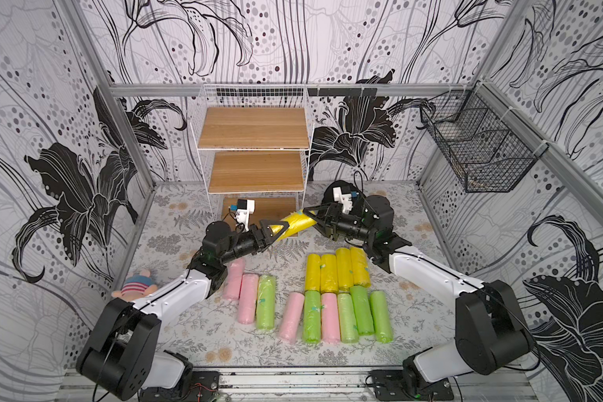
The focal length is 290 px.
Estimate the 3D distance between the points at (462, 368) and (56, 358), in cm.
94.7
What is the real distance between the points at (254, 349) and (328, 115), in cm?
81.5
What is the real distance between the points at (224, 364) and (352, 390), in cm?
34.6
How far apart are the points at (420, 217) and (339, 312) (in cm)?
54.1
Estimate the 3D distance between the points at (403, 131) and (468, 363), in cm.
84.5
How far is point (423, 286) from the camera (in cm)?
55.5
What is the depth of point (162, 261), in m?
1.000
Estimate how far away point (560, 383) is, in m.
0.673
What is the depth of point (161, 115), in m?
1.025
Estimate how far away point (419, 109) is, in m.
0.981
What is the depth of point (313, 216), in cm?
75.4
